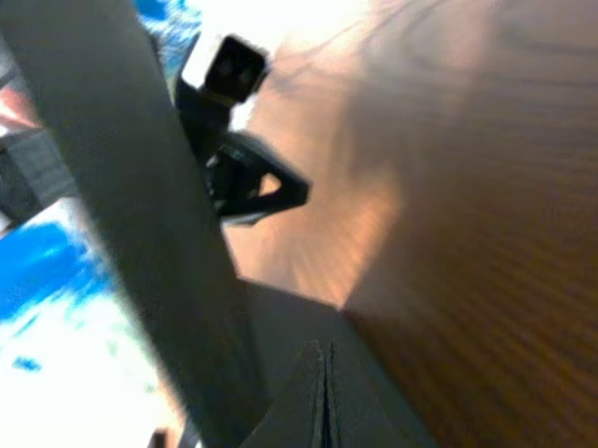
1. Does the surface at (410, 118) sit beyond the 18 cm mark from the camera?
Yes.
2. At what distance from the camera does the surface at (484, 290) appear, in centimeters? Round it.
19 cm.
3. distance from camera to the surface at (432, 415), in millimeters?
192 mm.
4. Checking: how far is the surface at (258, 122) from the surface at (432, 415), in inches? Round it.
27 in.
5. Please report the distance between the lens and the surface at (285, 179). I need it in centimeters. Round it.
24 cm.
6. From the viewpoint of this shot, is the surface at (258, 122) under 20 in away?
No.
